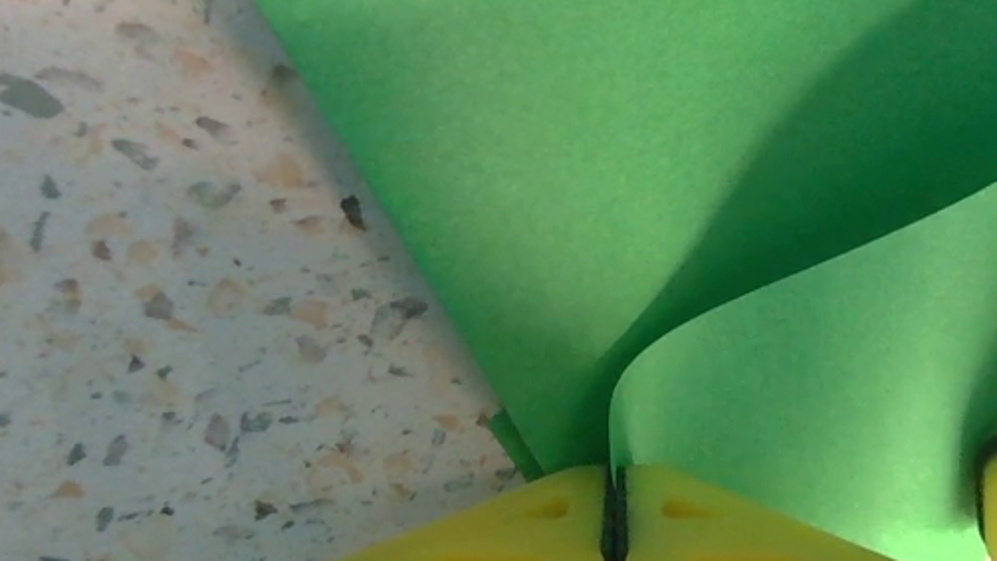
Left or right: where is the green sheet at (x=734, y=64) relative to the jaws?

Right.

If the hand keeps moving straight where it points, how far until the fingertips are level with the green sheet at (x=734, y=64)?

2 cm.

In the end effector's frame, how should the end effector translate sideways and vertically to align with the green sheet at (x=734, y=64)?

1 cm to the right, then 5 cm up.

